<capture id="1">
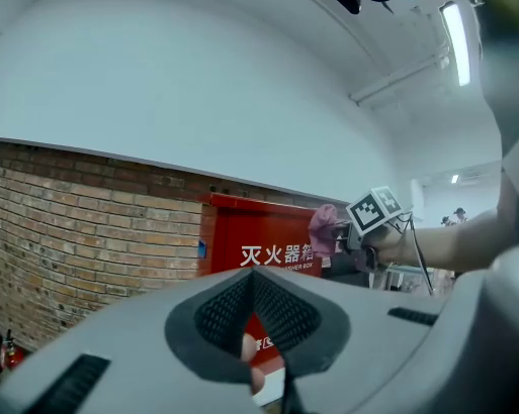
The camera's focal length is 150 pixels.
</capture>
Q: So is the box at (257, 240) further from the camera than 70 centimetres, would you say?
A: Nope
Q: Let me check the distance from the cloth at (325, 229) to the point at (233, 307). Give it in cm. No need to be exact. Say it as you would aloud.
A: Thirty-three centimetres
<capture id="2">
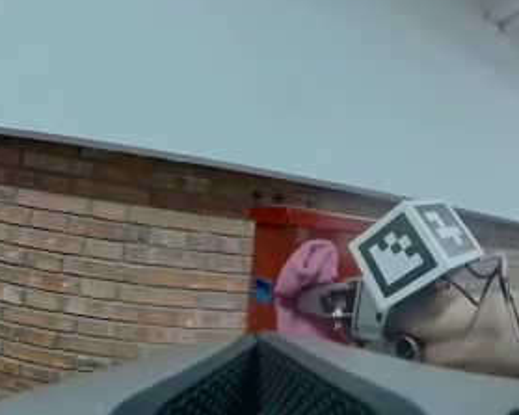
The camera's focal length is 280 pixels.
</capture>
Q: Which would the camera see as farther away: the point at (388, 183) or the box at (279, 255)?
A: The point at (388, 183)
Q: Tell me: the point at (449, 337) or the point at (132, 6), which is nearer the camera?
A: The point at (449, 337)
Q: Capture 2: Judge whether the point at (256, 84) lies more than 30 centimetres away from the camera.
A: Yep
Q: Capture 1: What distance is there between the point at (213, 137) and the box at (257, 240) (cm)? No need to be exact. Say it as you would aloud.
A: Sixty centimetres
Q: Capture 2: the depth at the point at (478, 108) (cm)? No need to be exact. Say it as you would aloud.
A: One hundred seventeen centimetres
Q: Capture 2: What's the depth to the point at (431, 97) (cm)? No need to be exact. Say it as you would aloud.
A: One hundred six centimetres
